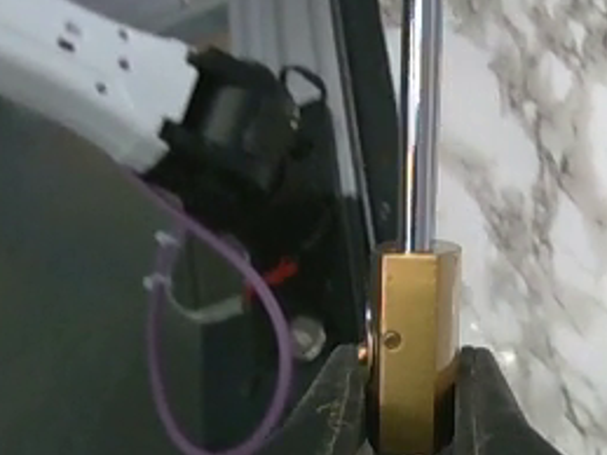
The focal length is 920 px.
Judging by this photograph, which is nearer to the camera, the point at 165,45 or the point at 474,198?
the point at 165,45

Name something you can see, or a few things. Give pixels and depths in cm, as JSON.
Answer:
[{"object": "padlock", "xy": [411, 345], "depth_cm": 11.8}]

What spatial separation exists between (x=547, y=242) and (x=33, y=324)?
0.398 meters

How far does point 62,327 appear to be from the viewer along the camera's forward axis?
71.1 cm

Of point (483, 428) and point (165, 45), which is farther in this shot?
point (165, 45)

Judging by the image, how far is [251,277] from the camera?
621mm

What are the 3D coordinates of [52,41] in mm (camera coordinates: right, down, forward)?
(-125, -94, 494)

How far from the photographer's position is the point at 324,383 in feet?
0.418

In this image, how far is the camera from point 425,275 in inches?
4.66

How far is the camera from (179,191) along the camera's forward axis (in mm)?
555

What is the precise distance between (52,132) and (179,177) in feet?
1.055

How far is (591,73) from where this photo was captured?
578 millimetres

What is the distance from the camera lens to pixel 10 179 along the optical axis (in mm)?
826

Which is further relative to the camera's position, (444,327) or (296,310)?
(296,310)

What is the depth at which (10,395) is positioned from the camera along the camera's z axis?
2.315 feet

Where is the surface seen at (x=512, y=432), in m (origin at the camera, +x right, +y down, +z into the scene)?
(0.024, 0.023, 0.102)

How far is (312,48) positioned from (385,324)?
62.2 centimetres

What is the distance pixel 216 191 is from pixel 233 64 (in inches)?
2.86
